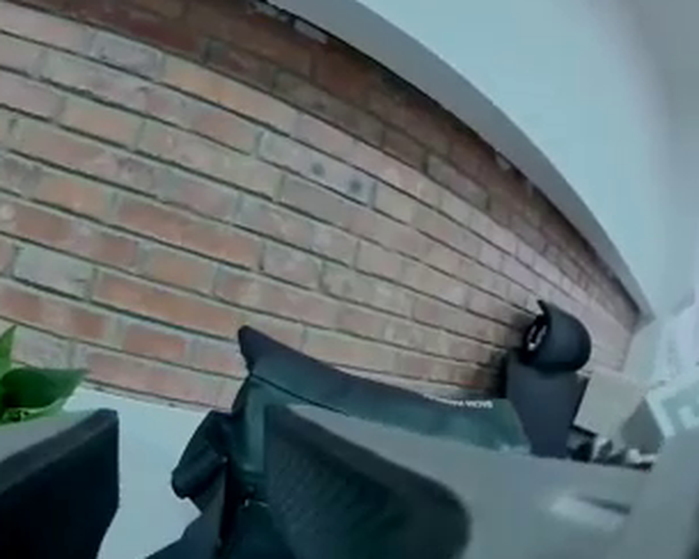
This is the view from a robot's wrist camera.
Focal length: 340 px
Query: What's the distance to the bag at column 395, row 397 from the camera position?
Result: 12.6 inches
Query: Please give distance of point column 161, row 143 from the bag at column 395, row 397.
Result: 17.2 inches
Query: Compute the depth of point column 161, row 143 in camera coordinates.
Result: 16.5 inches
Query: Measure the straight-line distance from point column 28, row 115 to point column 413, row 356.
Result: 33.1 inches
